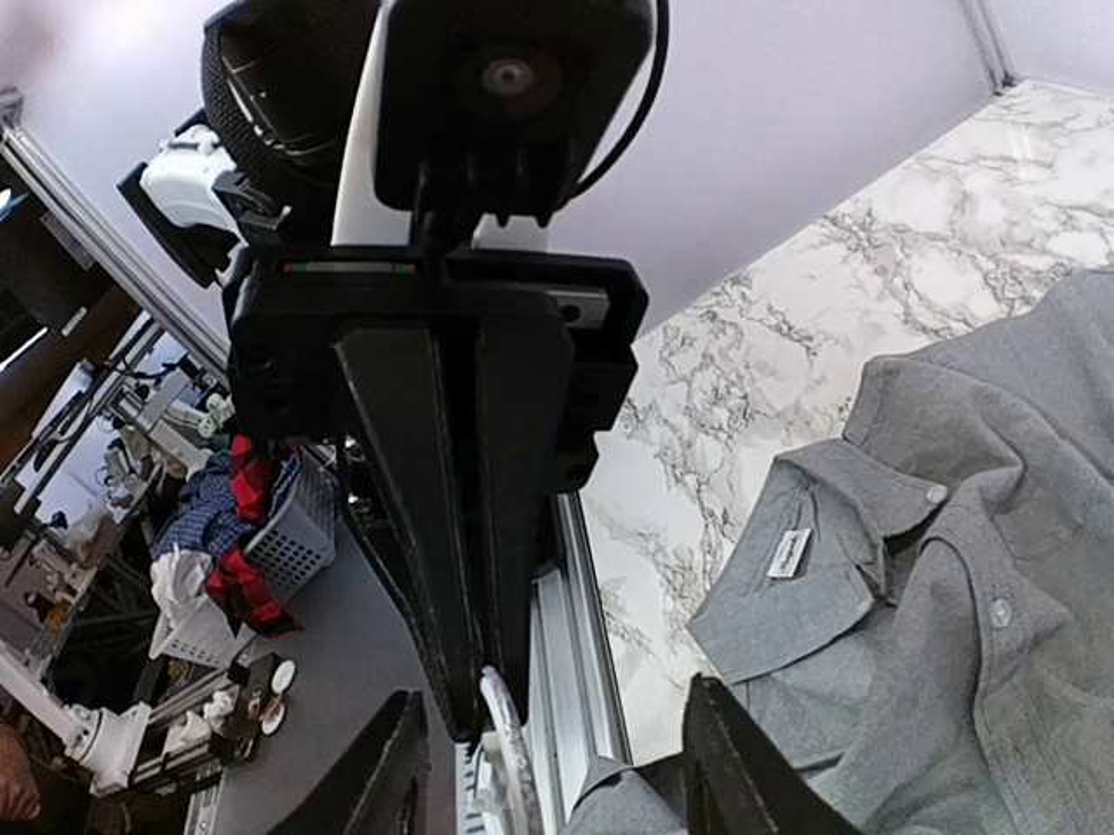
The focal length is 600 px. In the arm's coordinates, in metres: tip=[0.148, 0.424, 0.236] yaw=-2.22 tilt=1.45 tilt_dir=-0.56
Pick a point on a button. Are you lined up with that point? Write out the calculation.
Button: pixel (999, 609)
Going straight down, the gripper lands at: (550, 718)
Error right in the picture ≈ 0.106 m
Error up in the picture ≈ 0.058 m
Picture right, in the arm's axes = (cos(yaw), sin(yaw)) = (cos(-2.22), sin(-2.22)) = (-0.605, -0.797)
Picture up, in the arm's axes = (-sin(yaw), cos(yaw)) = (0.797, -0.605)
Move = error right × picture right + error up × picture up = 0.106 × (-0.605, -0.797) + 0.058 × (0.797, -0.605) = (-0.018, -0.120) m
Target = tip + move = (0.148, 0.424) + (-0.018, -0.120) = (0.130, 0.304) m
Length of the move = √((-0.018)² + (-0.120)²) = 0.121 m
Lined up (within 0.02 m)? 0.121 ≥ 0.02, so no
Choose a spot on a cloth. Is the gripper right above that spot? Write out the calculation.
Cloth: pixel (926, 665)
Going straight down, the gripper lands at: (550, 718)
Error right in the picture ≈ 0.067 m
Error up in the picture ≈ 0.044 m
Picture right, in the arm's axes = (cos(yaw), sin(yaw)) = (cos(-2.22), sin(-2.22)) = (-0.605, -0.797)
Picture up, in the arm's axes = (-sin(yaw), cos(yaw)) = (0.797, -0.605)
Move = error right × picture right + error up × picture up = 0.067 × (-0.605, -0.797) + 0.044 × (0.797, -0.605) = (-0.005, -0.080) m
Target = tip + move = (0.148, 0.424) + (-0.005, -0.080) = (0.143, 0.344) m
Length of the move = √((-0.005)² + (-0.080)²) = 0.080 m
Lined up (within 0.02 m)? 0.080 ≥ 0.02, so no
